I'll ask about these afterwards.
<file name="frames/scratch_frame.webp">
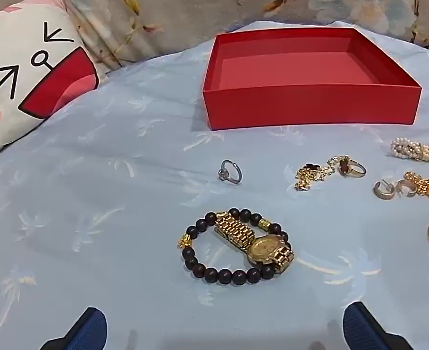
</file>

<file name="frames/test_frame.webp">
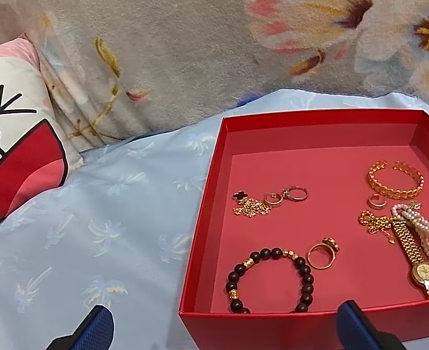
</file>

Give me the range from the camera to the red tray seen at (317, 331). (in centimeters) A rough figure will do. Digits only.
12
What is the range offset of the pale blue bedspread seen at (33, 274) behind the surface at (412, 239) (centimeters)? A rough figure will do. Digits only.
5
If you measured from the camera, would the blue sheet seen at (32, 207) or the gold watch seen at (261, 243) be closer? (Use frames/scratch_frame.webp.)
gold watch
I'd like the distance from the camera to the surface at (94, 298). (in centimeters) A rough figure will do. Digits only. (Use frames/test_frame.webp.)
20
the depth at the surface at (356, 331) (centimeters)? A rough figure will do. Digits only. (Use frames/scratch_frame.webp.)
9
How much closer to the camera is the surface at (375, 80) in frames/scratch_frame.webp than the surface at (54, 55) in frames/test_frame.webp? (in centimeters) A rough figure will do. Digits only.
8
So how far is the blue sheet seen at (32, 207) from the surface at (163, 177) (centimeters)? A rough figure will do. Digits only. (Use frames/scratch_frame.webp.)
14
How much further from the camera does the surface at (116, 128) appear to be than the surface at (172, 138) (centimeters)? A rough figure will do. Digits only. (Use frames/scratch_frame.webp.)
6
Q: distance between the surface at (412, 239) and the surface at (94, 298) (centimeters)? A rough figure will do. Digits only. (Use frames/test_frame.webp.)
26
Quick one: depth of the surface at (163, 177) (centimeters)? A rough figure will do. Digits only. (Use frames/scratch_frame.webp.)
25
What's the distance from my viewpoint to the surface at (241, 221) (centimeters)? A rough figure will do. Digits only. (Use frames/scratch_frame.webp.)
19
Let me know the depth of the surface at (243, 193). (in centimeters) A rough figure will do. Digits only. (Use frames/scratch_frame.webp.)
22
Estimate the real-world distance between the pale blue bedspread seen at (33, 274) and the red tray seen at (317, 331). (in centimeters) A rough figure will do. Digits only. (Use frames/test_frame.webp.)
26
